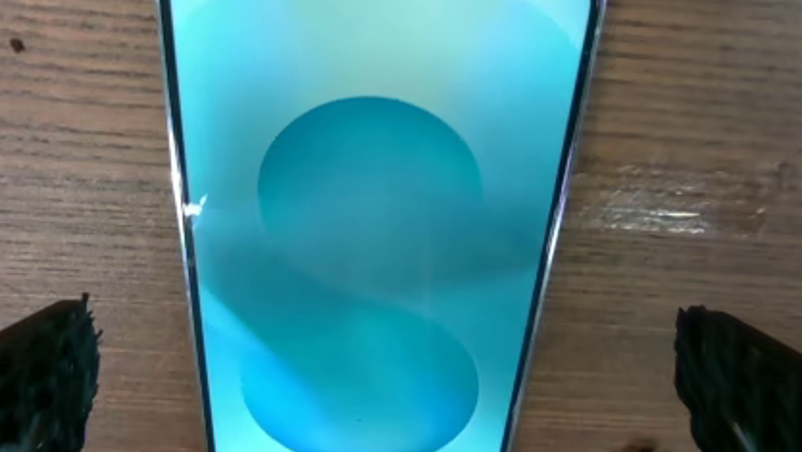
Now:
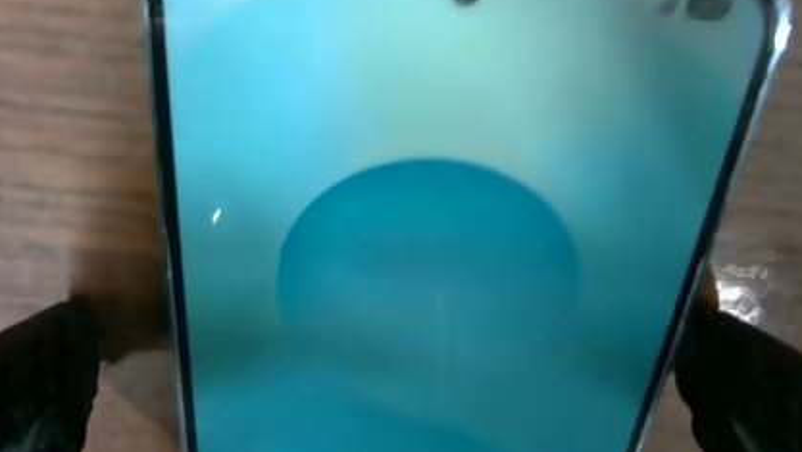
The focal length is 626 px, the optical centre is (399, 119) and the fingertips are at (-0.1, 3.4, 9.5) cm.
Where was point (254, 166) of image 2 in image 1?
[238, 106]
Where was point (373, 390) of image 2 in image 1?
[333, 275]
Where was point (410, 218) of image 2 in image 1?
[352, 140]
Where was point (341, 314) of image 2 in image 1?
[306, 216]
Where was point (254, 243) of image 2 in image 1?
[240, 167]
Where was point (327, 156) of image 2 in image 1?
[290, 99]
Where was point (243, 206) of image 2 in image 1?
[231, 140]
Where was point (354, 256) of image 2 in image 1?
[314, 171]
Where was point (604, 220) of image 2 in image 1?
[493, 138]
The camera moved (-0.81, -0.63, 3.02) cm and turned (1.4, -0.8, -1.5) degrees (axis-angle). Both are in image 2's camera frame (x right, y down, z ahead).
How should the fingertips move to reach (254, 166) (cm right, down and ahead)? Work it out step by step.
Same point in image 1: (238, 106)
Lens distortion: small
Without the rotation = (238, 106) rotated by (-1.4, 0.8, 1.5) degrees = (248, 117)
Shift in y = 117 − 166 = -49 px
Pixels from centre = 117 − 119 = -2 px
Depth = (focal length × move down − pixels from centre × move ahead) / shift = (626 × (-0.63) − (-2) × 3.02) / (-49) = (-394.38 − (-6.04)) / (-49) = -388.34 / (-49) = 7.9 cm
Right of the camera = (x − centre x) × depth / focal length = (254 − 399) × 7.9 / 626 = -1.8 cm
Down from the camera = (y − centre y) × depth / focal length = (166 − 119) × 7.9 / 626 = 0.6 cm
From the fingertips = (right, down, depth) − fingertips = (-1.8, 0.6, 7.9) − (-0.1, 3.4, 9.5) = (-1.7, -2.8, -1.6) cm
Between the fingers? no
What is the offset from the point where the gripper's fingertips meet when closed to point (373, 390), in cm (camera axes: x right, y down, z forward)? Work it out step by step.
Same point in image 1: (333, 275)
Lens distortion: small
Without the rotation = (333, 275) rotated by (-1.4, 0.8, 1.5) degrees = (337, 289)
Shift in y = 289 − 390 = -101 px
Pixels from centre = 289 − 119 = 170 px
Depth = (focal length × move down − pixels from centre × move ahead) / shift = (626 × (-0.63) − 170 × 3.02) / (-101) = (-394.38 − 513.4) / (-101) = -907.78 / (-101) = 9.0 cm
Right of the camera = (x − centre x) × depth / focal length = (373 − 399) × 9.0 / 626 = -0.4 cm
Down from the camera = (y − centre y) × depth / focal length = (390 − 119) × 9.0 / 626 = 3.9 cm
From the fingertips = (right, down, depth) − fingertips = (-0.4, 3.9, 9.0) − (-0.1, 3.4, 9.5) = (-0.3, 0.5, -0.5) cm
Between the fingers? yes
